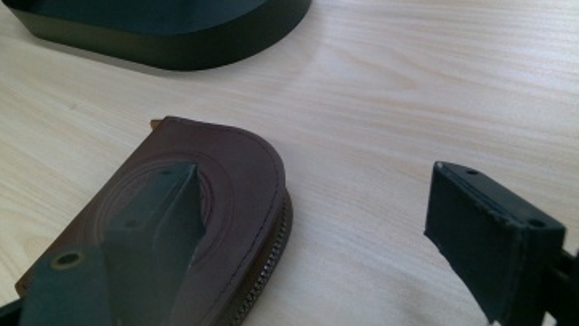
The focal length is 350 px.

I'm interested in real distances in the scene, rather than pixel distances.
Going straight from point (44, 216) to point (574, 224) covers 0.250 metres.
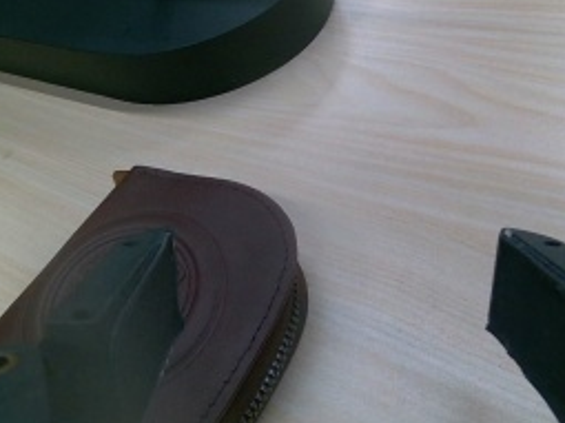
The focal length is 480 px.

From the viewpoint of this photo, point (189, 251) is 0.151 metres away.
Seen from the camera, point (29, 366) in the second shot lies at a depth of 0.062 metres.
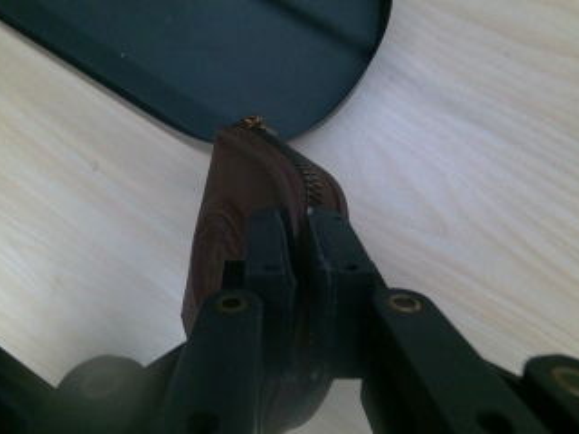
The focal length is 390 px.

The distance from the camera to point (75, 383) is 0.054 metres.
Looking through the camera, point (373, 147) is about 0.235 metres away.
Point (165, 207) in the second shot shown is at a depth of 0.166 metres.
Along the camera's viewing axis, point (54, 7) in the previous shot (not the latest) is 0.332 metres out.
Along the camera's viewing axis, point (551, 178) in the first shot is 0.151 metres out.
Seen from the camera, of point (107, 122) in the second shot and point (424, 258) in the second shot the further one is point (107, 122) in the second shot.
